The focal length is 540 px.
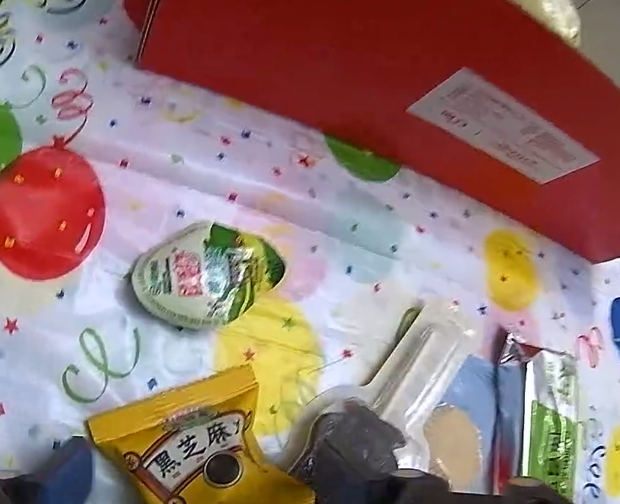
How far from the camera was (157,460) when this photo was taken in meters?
0.143

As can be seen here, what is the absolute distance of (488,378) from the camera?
237mm

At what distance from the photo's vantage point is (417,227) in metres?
0.241

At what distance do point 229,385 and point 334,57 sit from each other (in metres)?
0.119

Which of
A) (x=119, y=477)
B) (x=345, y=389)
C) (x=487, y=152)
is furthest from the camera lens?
(x=487, y=152)

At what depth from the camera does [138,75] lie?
200mm

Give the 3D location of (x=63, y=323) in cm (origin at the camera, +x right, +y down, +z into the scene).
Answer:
(-7.9, 2.2, 16.1)

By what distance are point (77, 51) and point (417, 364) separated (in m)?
0.182

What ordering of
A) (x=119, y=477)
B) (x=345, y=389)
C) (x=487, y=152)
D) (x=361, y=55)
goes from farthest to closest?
(x=487, y=152) > (x=345, y=389) > (x=361, y=55) > (x=119, y=477)

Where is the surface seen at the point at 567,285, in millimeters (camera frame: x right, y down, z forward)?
(148, 14, 285)

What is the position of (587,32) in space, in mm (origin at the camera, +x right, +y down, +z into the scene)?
(214, -167, 347)

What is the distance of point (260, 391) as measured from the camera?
186mm

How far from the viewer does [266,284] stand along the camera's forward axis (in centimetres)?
18.8

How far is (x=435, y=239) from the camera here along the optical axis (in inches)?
9.61

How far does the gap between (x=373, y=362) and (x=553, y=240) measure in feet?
0.484

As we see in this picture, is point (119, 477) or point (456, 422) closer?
point (119, 477)

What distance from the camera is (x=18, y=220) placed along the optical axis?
0.163 meters

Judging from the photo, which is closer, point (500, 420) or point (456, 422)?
point (456, 422)

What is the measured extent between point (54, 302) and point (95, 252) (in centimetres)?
2.2

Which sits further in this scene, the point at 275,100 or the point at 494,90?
the point at 275,100

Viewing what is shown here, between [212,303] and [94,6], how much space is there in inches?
5.45

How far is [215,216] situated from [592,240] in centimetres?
21.1

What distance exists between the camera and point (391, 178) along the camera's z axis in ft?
0.798
